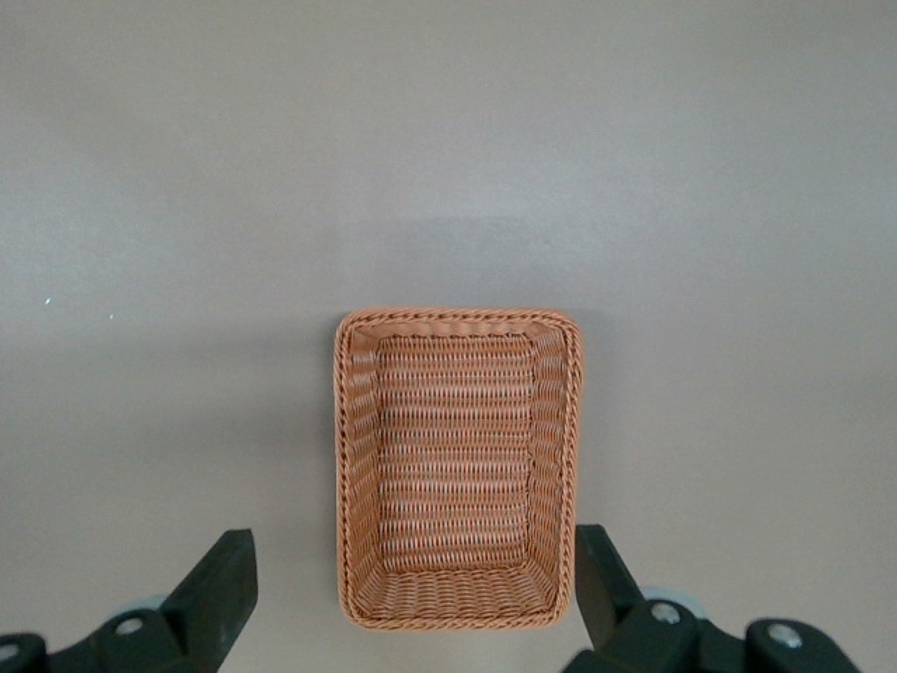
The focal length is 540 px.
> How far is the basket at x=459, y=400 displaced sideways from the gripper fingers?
right by 2.2 cm
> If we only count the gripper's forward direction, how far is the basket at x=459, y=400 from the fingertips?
42.4 cm
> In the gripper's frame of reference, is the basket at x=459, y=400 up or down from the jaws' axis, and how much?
down by 5.7 cm
